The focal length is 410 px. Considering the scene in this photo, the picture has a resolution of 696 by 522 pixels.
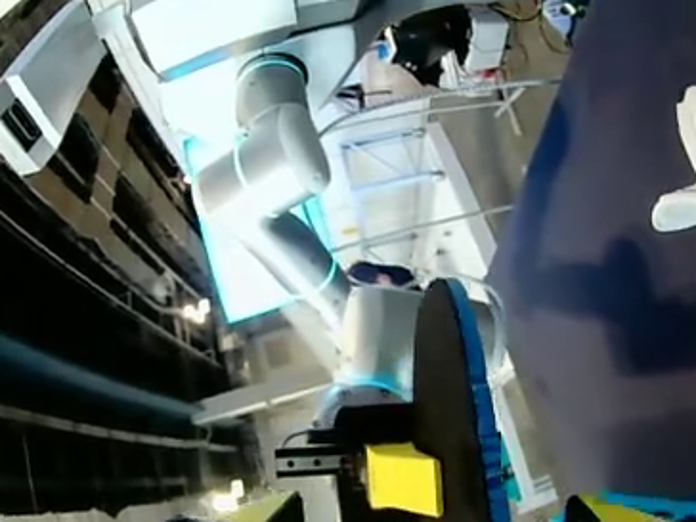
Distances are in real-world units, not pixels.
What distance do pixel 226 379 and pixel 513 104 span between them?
623.3 cm

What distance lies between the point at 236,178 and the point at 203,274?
22.248 feet

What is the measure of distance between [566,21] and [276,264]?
112.5 centimetres

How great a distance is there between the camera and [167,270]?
6.18 meters

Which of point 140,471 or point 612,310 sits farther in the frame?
point 140,471

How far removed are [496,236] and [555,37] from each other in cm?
168.5

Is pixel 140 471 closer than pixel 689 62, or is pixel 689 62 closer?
pixel 689 62

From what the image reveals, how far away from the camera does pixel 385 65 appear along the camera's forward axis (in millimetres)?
2783

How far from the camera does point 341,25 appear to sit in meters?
0.62

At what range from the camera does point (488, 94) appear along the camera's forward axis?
238.7 centimetres

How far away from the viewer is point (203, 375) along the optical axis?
6581 millimetres

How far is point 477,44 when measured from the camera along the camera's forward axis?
6.452 feet

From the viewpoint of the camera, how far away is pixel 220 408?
231.69 inches

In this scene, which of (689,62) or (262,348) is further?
(262,348)

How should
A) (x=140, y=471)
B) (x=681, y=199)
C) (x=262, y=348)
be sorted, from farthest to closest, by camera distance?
(x=262, y=348) → (x=140, y=471) → (x=681, y=199)

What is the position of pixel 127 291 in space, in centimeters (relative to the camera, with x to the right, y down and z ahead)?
(-321.7, 26.2, 523.6)

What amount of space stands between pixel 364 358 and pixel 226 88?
1.792 feet

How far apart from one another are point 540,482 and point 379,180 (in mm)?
2890

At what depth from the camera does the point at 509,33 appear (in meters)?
1.92

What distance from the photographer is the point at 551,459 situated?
2.768 feet

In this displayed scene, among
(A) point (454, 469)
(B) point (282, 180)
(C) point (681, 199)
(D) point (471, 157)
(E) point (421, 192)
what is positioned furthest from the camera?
(E) point (421, 192)

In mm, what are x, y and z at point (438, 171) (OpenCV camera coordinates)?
(749, -793, 3391)

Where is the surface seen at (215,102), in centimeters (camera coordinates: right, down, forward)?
(-25.0, -29.3, 67.2)
